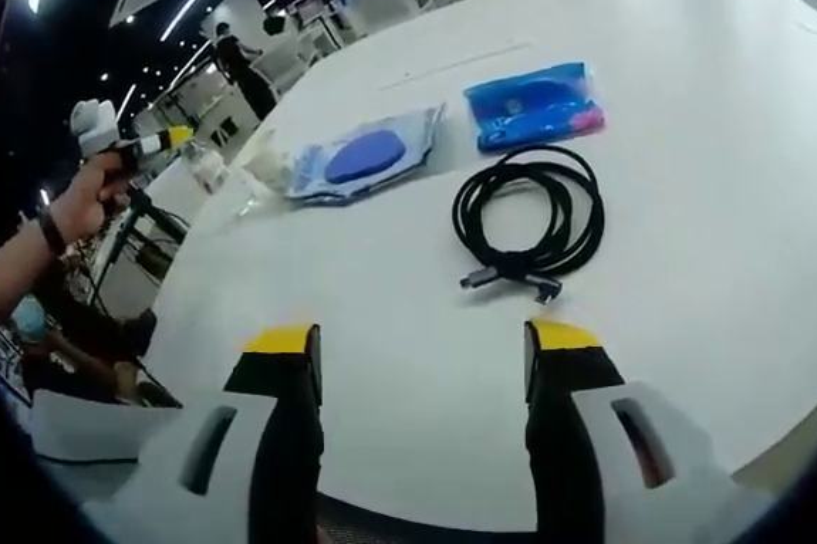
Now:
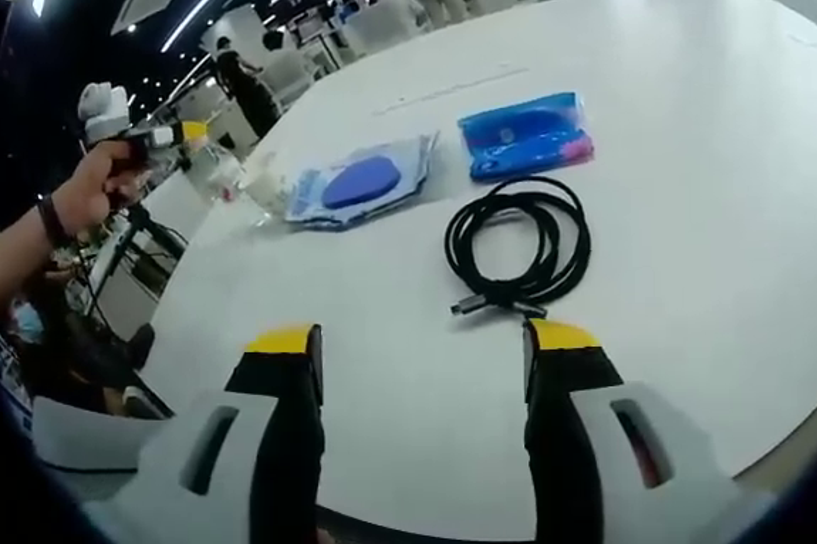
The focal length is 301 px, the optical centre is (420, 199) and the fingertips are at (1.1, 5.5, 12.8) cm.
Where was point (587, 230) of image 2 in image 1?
[601, 201]
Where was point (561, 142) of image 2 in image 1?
[571, 113]
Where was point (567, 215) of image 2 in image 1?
[579, 185]
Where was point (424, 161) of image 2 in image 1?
[429, 133]
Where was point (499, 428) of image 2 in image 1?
[507, 413]
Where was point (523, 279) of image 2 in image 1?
[536, 250]
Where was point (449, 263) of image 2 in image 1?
[458, 235]
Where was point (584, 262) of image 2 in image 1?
[599, 233]
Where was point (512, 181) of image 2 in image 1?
[521, 150]
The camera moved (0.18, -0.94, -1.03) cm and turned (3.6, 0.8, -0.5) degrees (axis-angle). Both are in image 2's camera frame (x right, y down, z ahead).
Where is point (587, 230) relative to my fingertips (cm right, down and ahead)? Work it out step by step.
Same point in image 1: (601, 201)
Lens distortion: too large to triangulate
Estimated depth ≈ 19.5 cm
Right of the camera ≈ 12.2 cm
Down from the camera ≈ 2.3 cm
From the fingertips = (right, down, depth) - fingertips = (12.2, 2.3, 19.5) - (1.1, 5.5, 12.8) = (11.1, -3.2, 6.7) cm
Is that point where the fingertips would close? no
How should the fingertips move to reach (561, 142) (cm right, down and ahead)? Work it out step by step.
Same point in image 1: (571, 113)
Lens distortion: too large to triangulate
Estimated depth ≈ 26.8 cm
Right of the camera ≈ 13.9 cm
Down from the camera ≈ -5.5 cm
From the fingertips = (right, down, depth) - fingertips = (13.9, -5.5, 26.8) - (1.1, 5.5, 12.8) = (12.8, -11.0, 14.0) cm
Is that point where the fingertips would close? no
